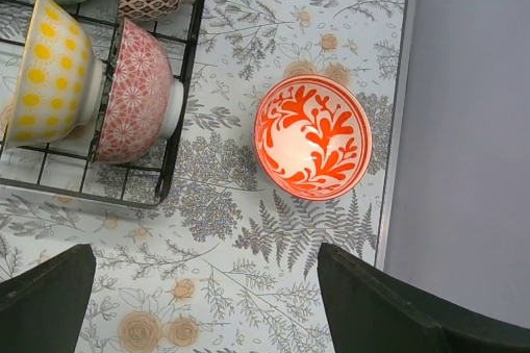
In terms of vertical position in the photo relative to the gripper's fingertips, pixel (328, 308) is further down.
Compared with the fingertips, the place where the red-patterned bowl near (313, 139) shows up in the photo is higher.
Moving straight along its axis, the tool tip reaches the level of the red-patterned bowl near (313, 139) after 23.1 centimetres.
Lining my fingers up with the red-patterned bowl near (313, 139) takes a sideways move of 10.6 centimetres to the right.
